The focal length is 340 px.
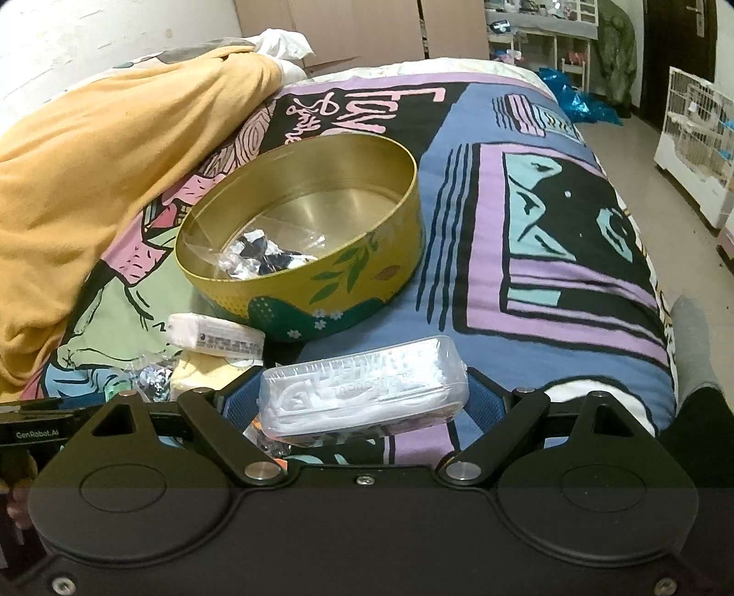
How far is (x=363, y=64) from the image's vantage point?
186.6cm

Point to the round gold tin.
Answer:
(303, 243)

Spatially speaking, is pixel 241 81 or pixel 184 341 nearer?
pixel 184 341

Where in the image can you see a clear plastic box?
(363, 394)

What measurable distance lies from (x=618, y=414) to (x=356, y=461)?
7.09 inches

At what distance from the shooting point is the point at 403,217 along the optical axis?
0.283 m

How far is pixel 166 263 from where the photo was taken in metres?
0.440

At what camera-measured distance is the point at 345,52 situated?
1.818 m

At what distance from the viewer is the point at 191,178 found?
60.9cm

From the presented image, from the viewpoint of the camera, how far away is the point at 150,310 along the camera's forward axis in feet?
1.236

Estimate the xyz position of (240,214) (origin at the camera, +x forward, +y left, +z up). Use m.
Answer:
(0.444, 0.171, 0.101)

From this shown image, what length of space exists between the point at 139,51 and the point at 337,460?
1.801 meters

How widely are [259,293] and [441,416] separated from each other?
0.618 ft

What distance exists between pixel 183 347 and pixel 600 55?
9.930 feet

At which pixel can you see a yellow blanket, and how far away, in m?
(92, 184), 0.445 m

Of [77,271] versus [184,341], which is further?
[77,271]

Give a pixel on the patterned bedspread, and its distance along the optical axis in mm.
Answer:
(551, 229), 326 mm

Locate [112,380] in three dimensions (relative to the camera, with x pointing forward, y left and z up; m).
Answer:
(0.292, 0.278, -0.102)

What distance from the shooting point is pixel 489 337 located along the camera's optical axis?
26.6 centimetres

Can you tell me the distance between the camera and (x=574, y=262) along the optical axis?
11.56 inches

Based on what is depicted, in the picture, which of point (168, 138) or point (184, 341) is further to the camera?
point (168, 138)
